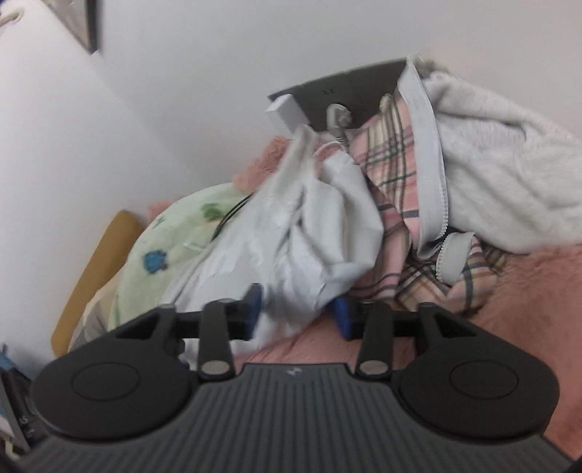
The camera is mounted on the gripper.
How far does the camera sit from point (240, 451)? approx. 3.3 cm
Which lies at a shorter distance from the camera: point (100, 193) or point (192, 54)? point (192, 54)
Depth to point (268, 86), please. approx. 40.9 cm
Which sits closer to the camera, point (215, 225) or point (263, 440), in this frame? point (263, 440)
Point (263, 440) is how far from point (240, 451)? approx. 0.5 cm
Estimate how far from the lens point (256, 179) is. approx. 43.2 cm
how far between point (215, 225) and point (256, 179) approx. 10.0 cm
